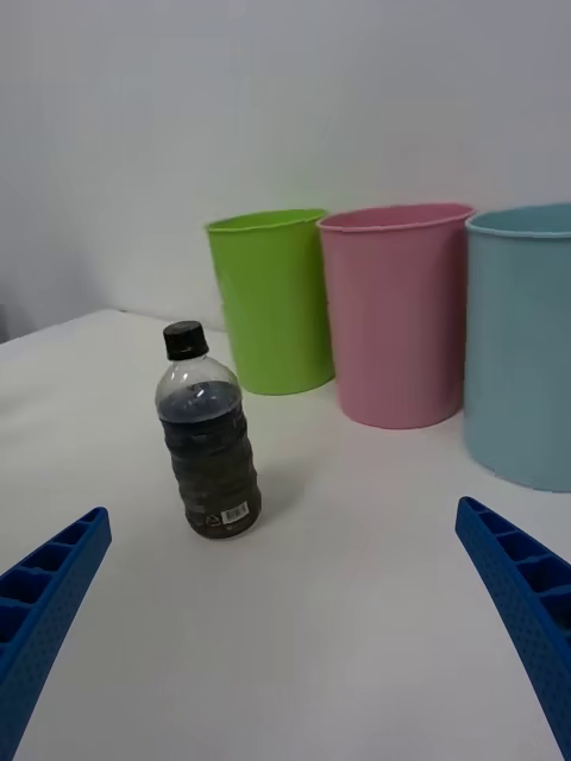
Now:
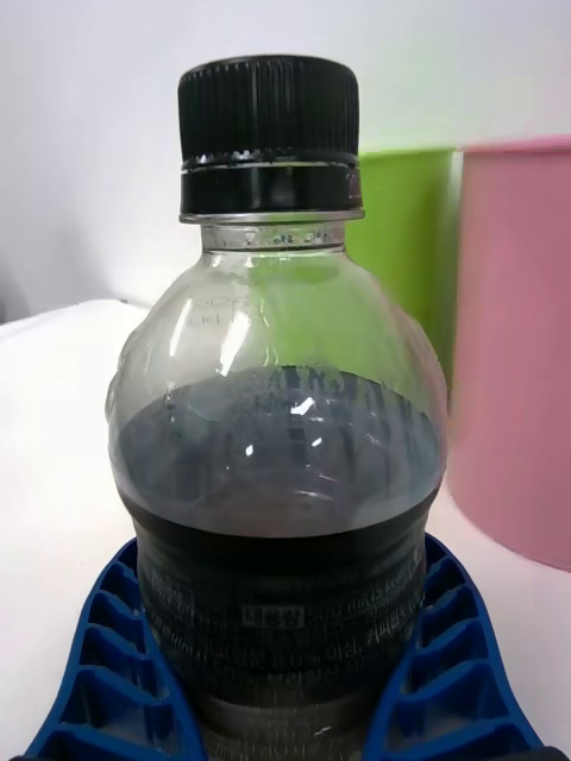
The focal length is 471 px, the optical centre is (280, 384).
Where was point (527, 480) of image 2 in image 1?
[366, 380]
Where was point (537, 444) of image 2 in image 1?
[366, 359]
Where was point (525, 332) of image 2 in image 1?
[352, 304]
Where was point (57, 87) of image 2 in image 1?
[68, 144]
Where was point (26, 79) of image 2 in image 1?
[41, 136]
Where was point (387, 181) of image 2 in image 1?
[291, 229]
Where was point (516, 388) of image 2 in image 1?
[354, 332]
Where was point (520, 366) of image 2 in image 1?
[353, 321]
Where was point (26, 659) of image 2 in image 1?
[115, 483]
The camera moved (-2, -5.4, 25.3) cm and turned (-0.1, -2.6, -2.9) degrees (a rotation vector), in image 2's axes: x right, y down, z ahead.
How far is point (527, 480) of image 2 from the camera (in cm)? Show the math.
Match in image 1: (366, 380)
Lens distortion: small
With the camera's turn undone = (366, 380) rotated by (0.1, 2.6, 2.9) degrees = (388, 384)
Parallax in x = 388 - 527 = -139 px
Pixels from centre = 388 - 280 = 108 px
Depth = (focal length * move right - pixels from centre * move ahead) / parallax = (471 * (-2) - 108 * 25.3) / (-139) = (-942 - 2732.4) / (-139) = -3674.4 / (-139) = 26.4 cm
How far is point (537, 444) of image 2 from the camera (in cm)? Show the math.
Match in image 1: (366, 359)
Lens distortion: small
With the camera's turn undone = (366, 359) rotated by (0.1, 2.6, 2.9) degrees = (389, 363)
Parallax in x = 389 - 537 = -148 px
Pixels from centre = 389 - 280 = 109 px
Depth = (focal length * move right - pixels from centre * move ahead) / parallax = (471 * (-2) - 109 * 25.3) / (-148) = (-942 - 2757.7) / (-148) = -3699.7 / (-148) = 25.0 cm
